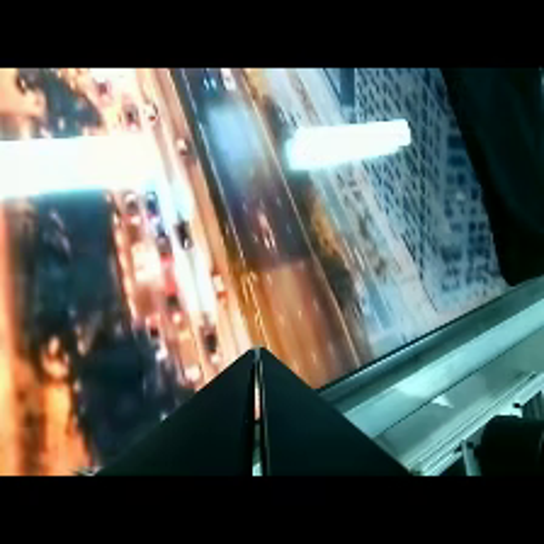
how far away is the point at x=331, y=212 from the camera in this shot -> 59.5 centimeters
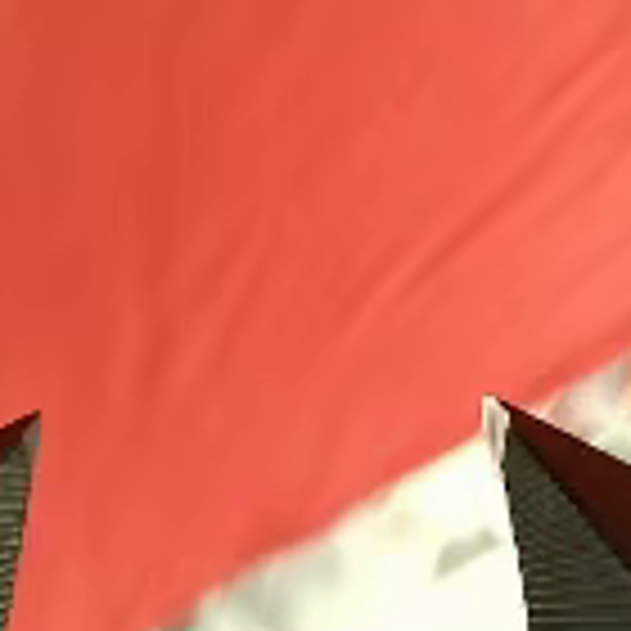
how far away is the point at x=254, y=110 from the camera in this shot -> 31.4 centimeters
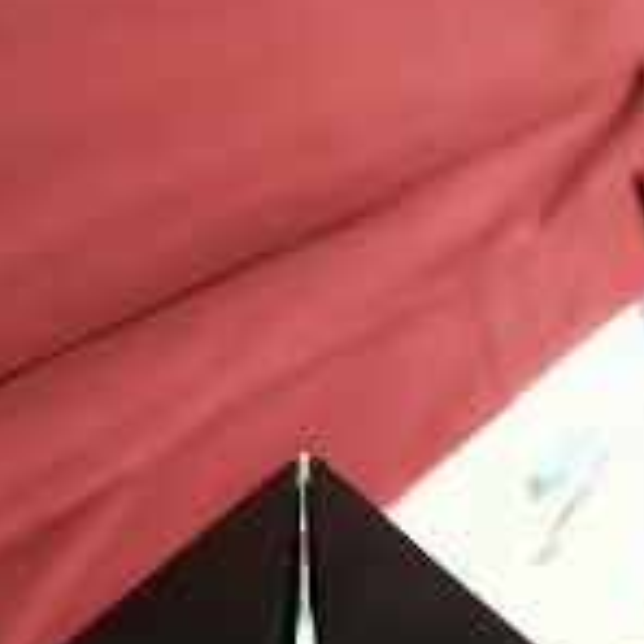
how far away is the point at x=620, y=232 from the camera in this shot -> 44.4 centimeters
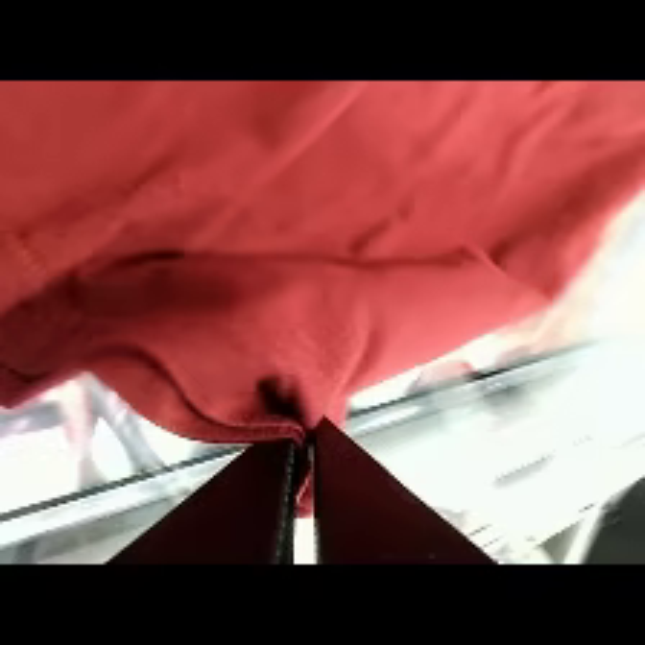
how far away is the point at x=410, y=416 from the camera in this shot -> 35.5 centimeters
